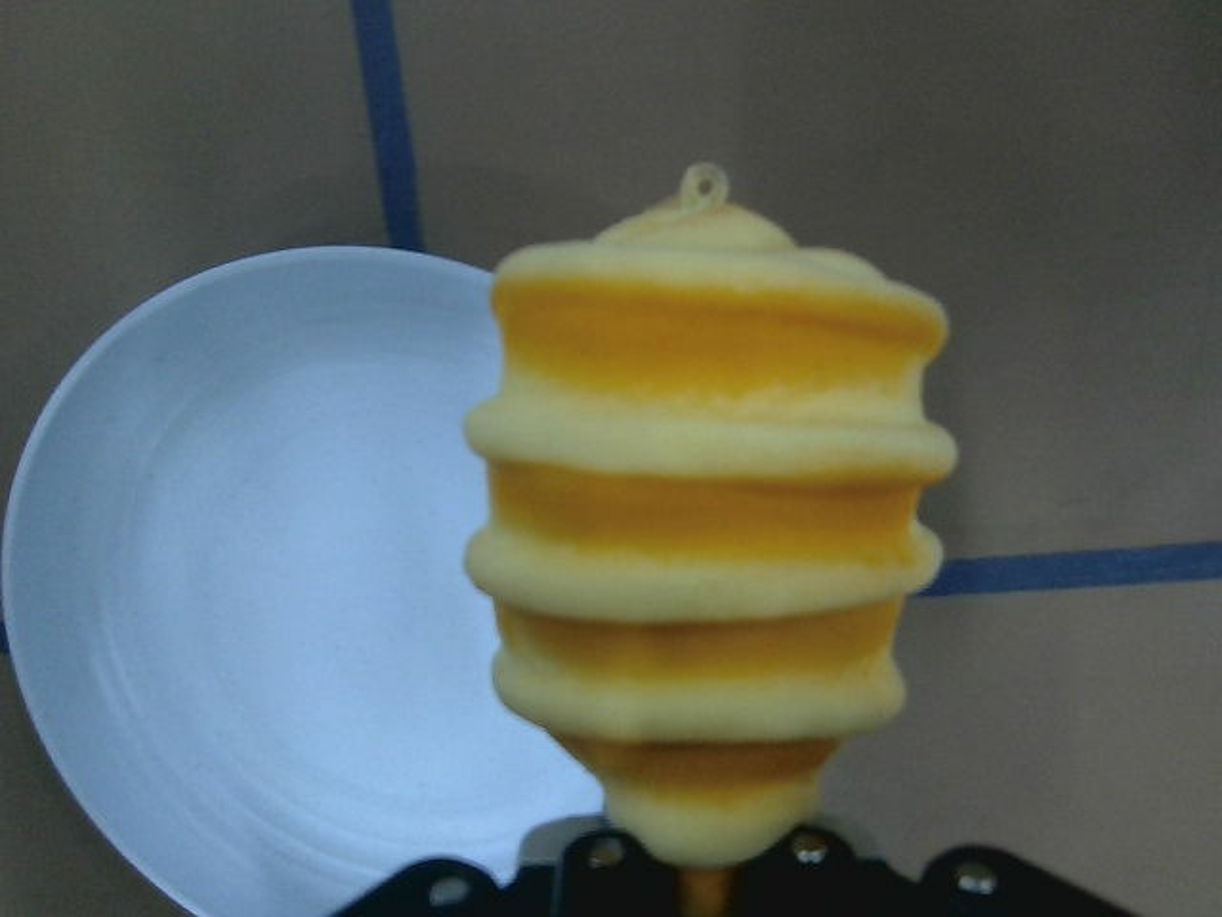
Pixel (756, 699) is 13cm above the table.
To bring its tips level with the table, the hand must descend 8cm.
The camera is 23cm above the table.
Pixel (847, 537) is 12cm above the table.
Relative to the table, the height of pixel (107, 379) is 3cm.
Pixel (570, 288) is 12cm above the table.
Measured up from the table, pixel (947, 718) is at 0cm.
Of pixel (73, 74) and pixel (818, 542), pixel (818, 542) is higher.
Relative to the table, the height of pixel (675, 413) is 13cm.
